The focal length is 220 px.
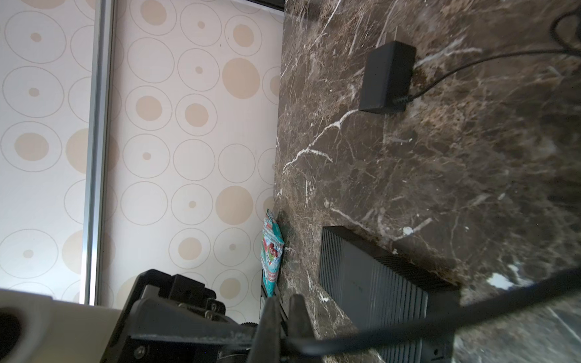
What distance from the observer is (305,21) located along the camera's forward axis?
43.1 centimetres

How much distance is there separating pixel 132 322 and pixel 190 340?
0.043 metres

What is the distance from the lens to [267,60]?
64.5cm

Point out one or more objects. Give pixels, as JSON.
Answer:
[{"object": "cord", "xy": [449, 313]}]

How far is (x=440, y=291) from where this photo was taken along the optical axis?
13.8cm

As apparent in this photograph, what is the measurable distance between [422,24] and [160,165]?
23.23 inches

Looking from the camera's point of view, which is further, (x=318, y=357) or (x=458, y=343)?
(x=458, y=343)

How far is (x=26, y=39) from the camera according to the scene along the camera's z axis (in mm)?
488

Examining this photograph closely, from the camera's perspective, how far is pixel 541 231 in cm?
11.1

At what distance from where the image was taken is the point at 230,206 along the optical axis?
623mm

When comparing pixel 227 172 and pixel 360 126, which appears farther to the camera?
pixel 227 172

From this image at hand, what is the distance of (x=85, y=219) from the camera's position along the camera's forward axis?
0.505 m

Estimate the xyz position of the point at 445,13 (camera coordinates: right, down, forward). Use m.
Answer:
(0.112, -0.114, 0.163)

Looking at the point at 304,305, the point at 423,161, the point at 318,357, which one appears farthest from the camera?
the point at 423,161

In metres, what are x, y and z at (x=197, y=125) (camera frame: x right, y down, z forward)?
(-0.250, -0.139, 0.588)

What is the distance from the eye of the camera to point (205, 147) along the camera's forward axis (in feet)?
1.958

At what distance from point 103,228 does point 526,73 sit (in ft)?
2.387

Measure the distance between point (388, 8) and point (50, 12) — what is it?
73.5cm
